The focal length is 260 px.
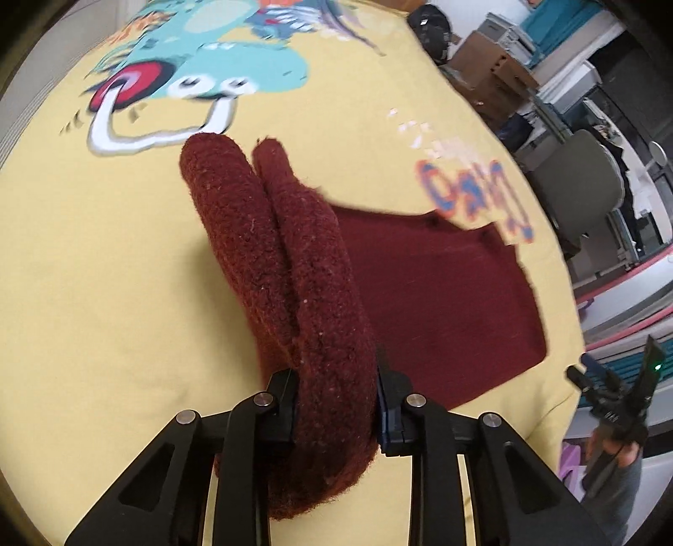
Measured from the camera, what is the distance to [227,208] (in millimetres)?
93

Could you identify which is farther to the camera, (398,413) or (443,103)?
(443,103)

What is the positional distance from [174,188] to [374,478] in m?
0.38

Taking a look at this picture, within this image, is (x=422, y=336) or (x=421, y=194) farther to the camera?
(x=421, y=194)

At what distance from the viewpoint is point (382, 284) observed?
0.26 m

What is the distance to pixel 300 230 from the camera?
0.09 m

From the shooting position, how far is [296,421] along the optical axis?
6.9 centimetres

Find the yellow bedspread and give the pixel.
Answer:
[105, 294]

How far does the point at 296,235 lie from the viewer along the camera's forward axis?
0.09m

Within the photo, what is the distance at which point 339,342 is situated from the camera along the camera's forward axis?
0.08 metres

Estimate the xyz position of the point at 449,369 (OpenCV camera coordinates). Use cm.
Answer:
(12.3, 9.4, 25.7)

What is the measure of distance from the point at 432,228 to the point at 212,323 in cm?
29.1

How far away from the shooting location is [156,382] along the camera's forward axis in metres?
0.18

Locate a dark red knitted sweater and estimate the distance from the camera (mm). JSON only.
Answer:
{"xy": [303, 269], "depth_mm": 84}

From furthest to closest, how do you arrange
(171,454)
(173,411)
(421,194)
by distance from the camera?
1. (421,194)
2. (173,411)
3. (171,454)

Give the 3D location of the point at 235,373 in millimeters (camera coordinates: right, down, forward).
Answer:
(-90, 79, 207)

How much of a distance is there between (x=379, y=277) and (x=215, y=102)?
36.1cm

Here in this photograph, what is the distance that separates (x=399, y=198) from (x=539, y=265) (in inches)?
15.91

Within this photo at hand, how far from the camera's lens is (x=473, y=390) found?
0.27 metres
